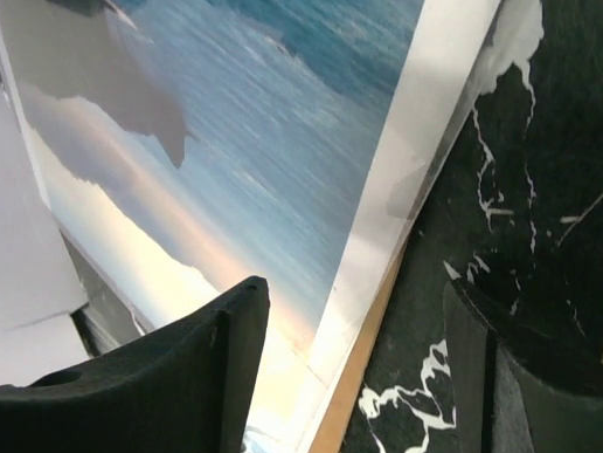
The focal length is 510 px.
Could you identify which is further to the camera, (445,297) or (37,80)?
(37,80)

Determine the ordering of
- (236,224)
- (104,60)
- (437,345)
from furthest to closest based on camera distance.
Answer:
(104,60), (236,224), (437,345)

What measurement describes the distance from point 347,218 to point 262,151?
4.1cm

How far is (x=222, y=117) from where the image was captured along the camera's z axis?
0.626 feet

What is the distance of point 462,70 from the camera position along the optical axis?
113mm

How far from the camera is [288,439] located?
0.298 m

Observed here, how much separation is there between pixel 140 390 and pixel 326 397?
0.176 m

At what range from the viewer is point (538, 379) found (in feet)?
0.223

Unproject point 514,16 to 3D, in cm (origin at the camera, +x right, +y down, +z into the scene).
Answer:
(4.4, -4.3, 9.9)

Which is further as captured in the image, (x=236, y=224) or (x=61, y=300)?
(x=61, y=300)

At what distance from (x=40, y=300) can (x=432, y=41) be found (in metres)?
0.529

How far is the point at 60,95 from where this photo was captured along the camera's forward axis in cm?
30.9

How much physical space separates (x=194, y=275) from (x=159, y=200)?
0.044 metres

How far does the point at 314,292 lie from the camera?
0.655 ft

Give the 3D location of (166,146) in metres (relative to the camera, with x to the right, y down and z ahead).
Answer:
(-0.058, -0.035, 0.236)

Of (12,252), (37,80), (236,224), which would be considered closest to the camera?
(236,224)

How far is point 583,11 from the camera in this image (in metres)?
0.089

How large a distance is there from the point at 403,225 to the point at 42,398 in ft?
0.362

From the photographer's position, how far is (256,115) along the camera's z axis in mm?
175

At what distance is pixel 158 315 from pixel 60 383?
0.300m

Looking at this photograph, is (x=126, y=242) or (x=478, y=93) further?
(x=126, y=242)

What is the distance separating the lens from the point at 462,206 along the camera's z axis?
131 mm

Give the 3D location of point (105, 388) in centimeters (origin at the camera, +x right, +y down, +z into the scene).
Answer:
(-2.6, 2.2, 7.3)
